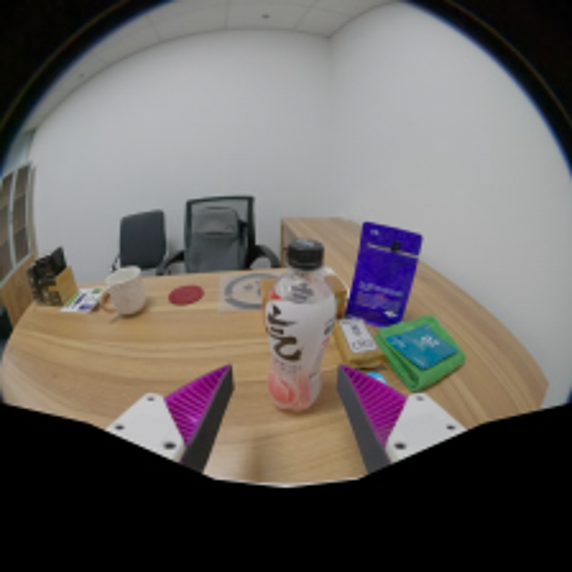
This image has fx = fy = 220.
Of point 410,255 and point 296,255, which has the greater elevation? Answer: Of point 410,255 and point 296,255, point 296,255 is higher.
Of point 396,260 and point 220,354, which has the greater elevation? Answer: Of point 396,260 and point 220,354, point 396,260 is higher.
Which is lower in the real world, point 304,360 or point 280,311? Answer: The one that's lower is point 304,360.
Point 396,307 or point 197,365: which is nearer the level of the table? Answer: Of point 396,307 and point 197,365, point 197,365 is lower.
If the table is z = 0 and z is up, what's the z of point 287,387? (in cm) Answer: Relative to the table, the height of point 287,387 is 5.8 cm.
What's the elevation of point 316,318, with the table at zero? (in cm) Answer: Relative to the table, the height of point 316,318 is 15.3 cm.
